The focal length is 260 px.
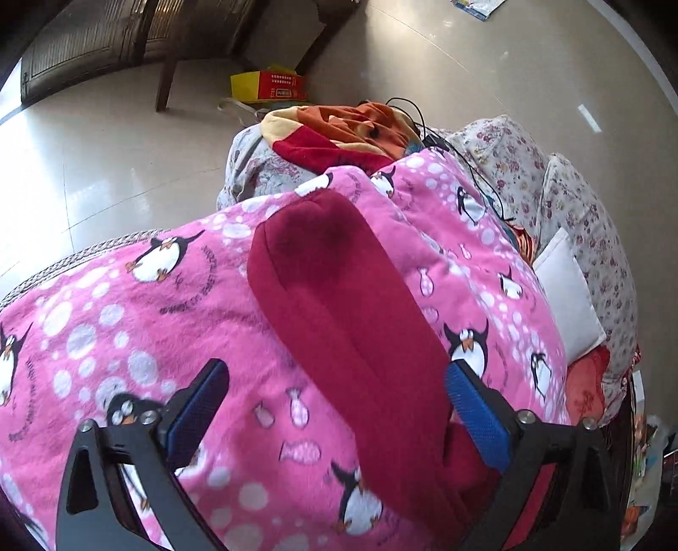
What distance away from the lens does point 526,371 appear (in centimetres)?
18.0

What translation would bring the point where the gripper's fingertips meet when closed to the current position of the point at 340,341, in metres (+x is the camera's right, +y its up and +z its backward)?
(0.002, 0.005, -0.006)

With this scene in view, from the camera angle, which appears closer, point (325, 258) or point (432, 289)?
point (325, 258)

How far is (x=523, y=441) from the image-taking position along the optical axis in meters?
0.05

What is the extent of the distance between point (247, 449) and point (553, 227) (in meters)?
0.85

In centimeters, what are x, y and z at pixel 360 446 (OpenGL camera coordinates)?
(1.2, -8.3, -11.6)

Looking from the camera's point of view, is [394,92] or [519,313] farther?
[394,92]

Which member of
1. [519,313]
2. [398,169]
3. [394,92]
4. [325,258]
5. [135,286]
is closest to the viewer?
[135,286]

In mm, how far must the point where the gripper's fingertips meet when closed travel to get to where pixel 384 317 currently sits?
35

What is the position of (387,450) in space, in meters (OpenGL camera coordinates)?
(0.025, -0.082, -0.109)

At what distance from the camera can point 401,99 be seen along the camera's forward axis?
92.1cm

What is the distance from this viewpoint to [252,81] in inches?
35.37

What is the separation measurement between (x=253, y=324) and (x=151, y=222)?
681 millimetres

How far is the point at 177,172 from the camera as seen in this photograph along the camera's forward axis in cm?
69.9

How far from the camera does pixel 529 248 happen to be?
1.779 feet

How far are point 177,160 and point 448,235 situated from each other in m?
0.91

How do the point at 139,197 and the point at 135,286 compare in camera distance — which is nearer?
the point at 135,286

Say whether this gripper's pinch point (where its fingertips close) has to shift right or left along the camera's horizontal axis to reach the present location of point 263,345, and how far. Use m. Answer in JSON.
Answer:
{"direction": "left", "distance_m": 0.041}

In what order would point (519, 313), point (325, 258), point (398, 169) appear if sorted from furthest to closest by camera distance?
point (398, 169) → point (519, 313) → point (325, 258)

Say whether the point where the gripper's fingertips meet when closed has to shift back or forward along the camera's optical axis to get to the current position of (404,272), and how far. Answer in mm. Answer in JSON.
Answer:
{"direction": "forward", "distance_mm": 57}

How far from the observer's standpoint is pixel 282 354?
14.3cm

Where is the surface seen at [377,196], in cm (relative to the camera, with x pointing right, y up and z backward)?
(3.3, 7.3, -20.5)

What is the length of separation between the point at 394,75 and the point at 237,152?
1.04 m

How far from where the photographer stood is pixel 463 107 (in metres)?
0.78

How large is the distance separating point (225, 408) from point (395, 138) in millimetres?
470

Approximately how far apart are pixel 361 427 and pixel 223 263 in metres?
0.12

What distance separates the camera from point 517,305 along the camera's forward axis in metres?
0.22
